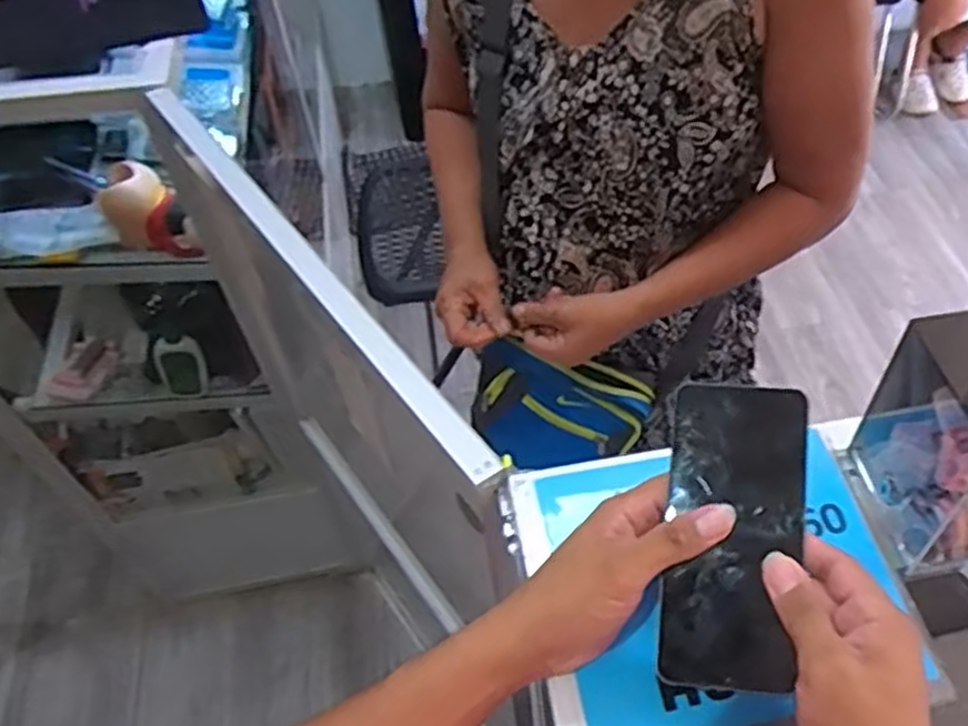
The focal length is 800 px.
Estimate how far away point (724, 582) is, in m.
0.43
